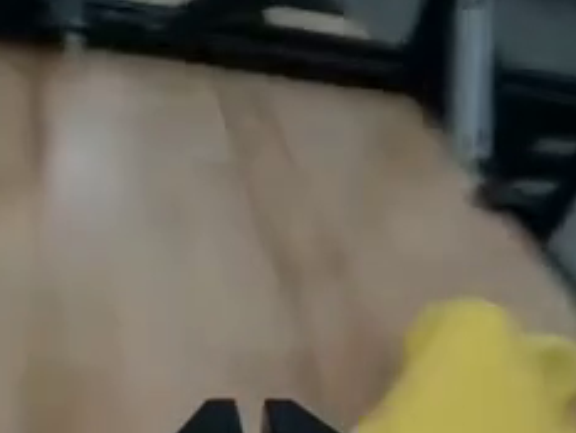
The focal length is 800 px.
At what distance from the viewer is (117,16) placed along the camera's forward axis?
64.9 centimetres

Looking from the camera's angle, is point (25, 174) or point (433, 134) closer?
point (25, 174)

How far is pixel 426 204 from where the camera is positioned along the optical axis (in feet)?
1.879

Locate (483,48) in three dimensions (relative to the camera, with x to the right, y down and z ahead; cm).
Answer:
(15.1, -13.1, 67.3)

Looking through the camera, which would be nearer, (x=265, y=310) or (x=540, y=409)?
(x=540, y=409)

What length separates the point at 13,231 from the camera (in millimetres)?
419

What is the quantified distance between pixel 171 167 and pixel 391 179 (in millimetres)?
165

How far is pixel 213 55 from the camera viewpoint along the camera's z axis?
68.0 cm

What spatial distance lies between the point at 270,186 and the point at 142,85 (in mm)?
150

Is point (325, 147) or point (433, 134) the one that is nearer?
point (325, 147)

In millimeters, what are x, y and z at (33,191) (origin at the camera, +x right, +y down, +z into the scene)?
(-149, -15, 456)

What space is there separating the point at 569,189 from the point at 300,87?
0.305 m

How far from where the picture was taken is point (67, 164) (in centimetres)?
49.0

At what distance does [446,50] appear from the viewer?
28.16 inches

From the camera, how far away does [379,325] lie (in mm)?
439

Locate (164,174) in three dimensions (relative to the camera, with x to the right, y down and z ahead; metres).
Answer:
(-0.080, -0.026, 0.512)

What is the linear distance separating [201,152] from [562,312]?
251mm

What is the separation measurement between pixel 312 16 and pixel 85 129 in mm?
314

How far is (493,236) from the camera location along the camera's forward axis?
56.1cm

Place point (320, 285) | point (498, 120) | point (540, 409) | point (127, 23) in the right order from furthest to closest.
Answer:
1. point (498, 120)
2. point (127, 23)
3. point (320, 285)
4. point (540, 409)

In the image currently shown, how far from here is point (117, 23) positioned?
644 mm

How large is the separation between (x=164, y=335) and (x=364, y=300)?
0.126 meters

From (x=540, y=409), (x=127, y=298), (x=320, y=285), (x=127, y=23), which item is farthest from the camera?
(x=127, y=23)
